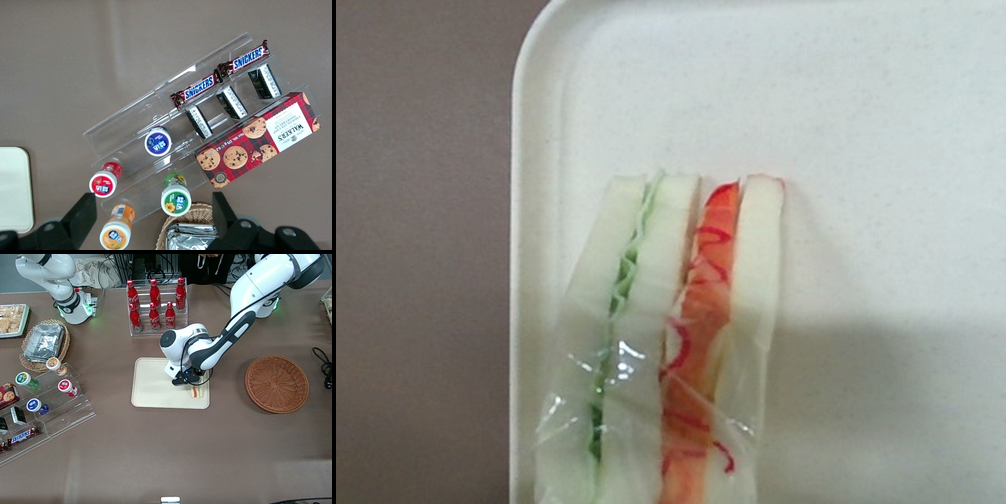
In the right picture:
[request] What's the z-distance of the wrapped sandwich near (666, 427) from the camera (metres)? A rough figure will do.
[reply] approx. 0.14 metres
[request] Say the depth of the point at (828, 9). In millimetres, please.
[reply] approx. 180 millimetres
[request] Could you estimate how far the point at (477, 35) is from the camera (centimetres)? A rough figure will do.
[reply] approx. 23 centimetres
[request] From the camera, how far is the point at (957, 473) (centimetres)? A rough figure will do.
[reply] approx. 17 centimetres
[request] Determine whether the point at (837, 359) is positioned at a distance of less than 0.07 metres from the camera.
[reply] no
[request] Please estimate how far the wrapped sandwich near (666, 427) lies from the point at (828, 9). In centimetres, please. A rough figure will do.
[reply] approx. 12 centimetres
